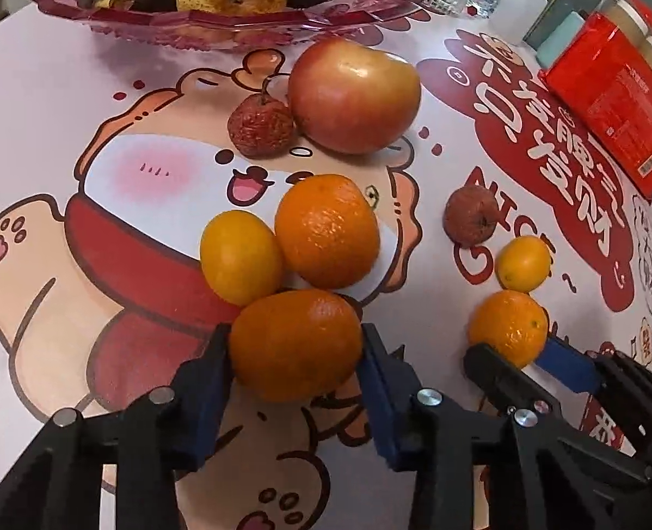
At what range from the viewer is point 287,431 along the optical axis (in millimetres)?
121

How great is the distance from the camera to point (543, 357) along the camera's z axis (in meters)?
0.149

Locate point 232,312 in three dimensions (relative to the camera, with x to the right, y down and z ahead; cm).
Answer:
(-3.8, 2.0, 13.1)

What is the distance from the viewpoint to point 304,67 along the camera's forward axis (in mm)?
136

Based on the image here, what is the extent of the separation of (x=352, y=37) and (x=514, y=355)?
0.258 m

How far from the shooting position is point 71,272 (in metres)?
0.115

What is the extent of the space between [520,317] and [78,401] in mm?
192

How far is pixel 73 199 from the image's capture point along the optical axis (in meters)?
0.125

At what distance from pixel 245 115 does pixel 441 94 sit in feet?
0.578

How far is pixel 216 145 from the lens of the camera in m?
0.157

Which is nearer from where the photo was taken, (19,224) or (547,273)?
(19,224)

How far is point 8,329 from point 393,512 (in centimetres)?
19.0

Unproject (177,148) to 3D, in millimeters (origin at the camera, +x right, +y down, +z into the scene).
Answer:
(-74, -59, 150)

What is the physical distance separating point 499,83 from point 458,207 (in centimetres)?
23.7

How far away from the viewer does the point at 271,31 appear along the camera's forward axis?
4.49 inches

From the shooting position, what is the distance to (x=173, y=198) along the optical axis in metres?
0.141

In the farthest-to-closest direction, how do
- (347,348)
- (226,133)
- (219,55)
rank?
(219,55)
(226,133)
(347,348)

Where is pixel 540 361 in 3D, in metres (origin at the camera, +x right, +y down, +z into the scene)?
(0.119, 0.053, 0.151)

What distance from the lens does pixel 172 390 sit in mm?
76

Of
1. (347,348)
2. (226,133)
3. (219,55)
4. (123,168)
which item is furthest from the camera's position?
(219,55)

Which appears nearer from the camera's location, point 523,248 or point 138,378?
point 138,378

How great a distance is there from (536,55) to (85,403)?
0.664m

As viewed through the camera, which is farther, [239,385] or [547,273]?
[547,273]
